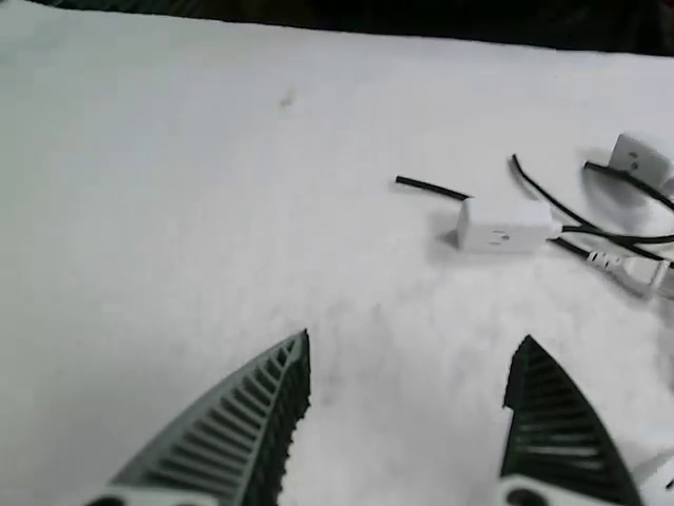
### Of the loose white plug at (x=632, y=268) and point (x=338, y=43), which sits deeper in the scene? Tell me briefly.
Point (x=338, y=43), by depth.

### Need to know if point (x=372, y=428) is further from the camera than point (x=189, y=190).
no

### How much distance separates the camera from point (x=492, y=347), in centimeters? Answer in a sentence.
That's 21.8 centimeters.

### What is the Euclidean distance between point (x=557, y=327) and point (x=166, y=443), in centimeters? Tell me briefly.
Around 19.2 centimeters.

### how far away is point (x=166, y=443) from the camera in this shot
(in centimeters) Tell me briefly.
Looks like 8.6 centimeters.

### What is the Euclidean distance between point (x=492, y=347) and point (x=28, y=293), in centimeters? Tell me briefly.
Looks like 22.2 centimeters.

### Tell me the distance from the camera to point (x=28, y=293). (in centimeters) Tell me briefly.
23.4 centimeters, roughly.

